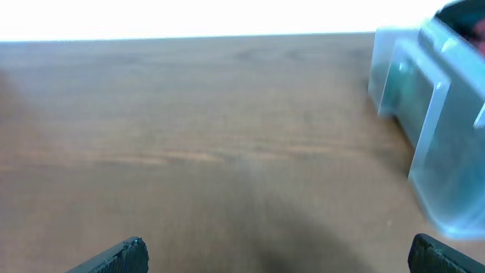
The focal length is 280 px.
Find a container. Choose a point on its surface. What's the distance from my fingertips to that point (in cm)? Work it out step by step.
Where the fingertips would meet: at (269, 250), depth ~ 9.5 cm
Container: at (467, 113), depth ~ 18.8 cm
Ahead = object depth - fingertip depth = 18.8 - 9.5 = 9.3 cm
Right of the fingertips ~ 13.6 cm
Down from the fingertips ~ -6.1 cm
Distance = sqrt(ahead**2 + right**2 + down**2) = sqrt(9.3**2 + 13.6**2 + (-6.1)**2) = 17.6 cm
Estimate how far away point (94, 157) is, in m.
0.30
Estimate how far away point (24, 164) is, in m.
0.29
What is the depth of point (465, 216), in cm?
20.9
